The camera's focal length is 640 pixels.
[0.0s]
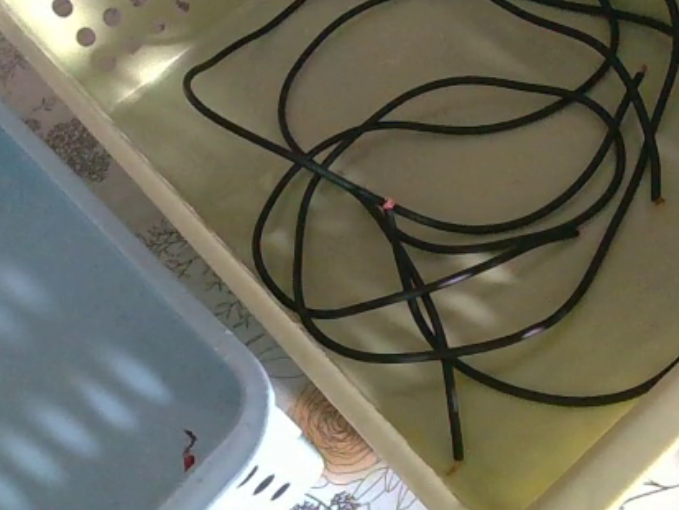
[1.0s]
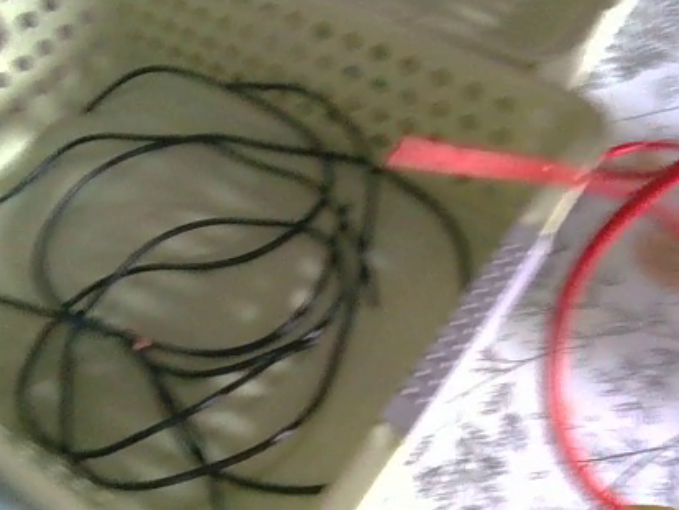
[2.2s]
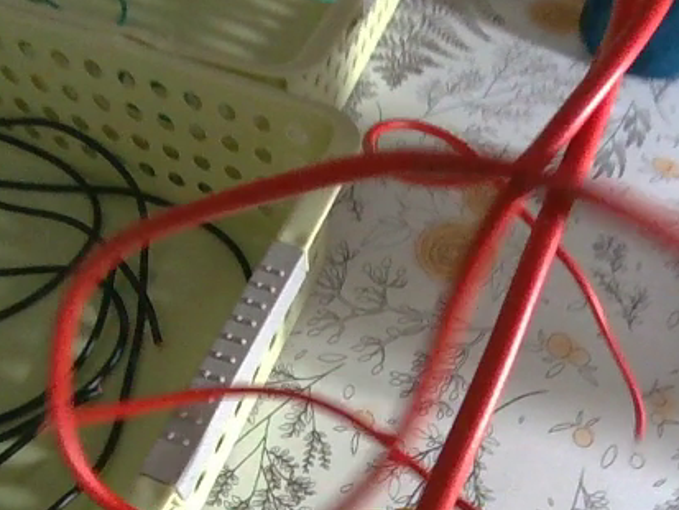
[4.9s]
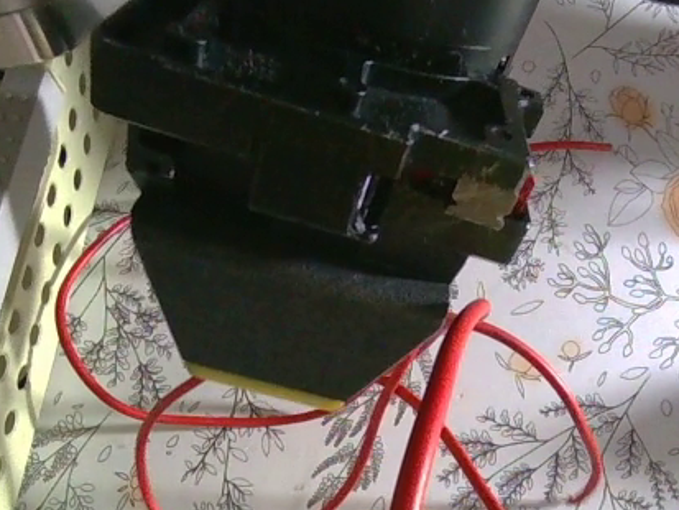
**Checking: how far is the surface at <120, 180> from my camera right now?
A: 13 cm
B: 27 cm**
B

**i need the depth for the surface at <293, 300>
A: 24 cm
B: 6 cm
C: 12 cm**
C

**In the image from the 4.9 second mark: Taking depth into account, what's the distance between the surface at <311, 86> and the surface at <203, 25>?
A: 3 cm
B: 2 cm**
B

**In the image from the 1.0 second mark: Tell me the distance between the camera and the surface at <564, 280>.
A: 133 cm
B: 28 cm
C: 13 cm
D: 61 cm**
B

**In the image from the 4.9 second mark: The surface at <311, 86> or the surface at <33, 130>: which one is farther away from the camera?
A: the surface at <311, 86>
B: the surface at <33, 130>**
B

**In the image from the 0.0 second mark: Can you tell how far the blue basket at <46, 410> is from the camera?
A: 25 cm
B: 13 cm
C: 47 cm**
A

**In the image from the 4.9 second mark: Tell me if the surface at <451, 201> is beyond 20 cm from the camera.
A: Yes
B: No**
B

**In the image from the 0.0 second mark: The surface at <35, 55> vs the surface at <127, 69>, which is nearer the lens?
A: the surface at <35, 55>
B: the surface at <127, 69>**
A

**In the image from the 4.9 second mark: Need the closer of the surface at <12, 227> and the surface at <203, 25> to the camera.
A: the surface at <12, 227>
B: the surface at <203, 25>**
B

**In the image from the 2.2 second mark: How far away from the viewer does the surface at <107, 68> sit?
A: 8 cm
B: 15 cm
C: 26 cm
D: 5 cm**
C

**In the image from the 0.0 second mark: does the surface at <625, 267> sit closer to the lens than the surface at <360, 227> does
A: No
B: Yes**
B

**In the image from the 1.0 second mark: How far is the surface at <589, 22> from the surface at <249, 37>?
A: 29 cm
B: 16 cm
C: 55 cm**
B

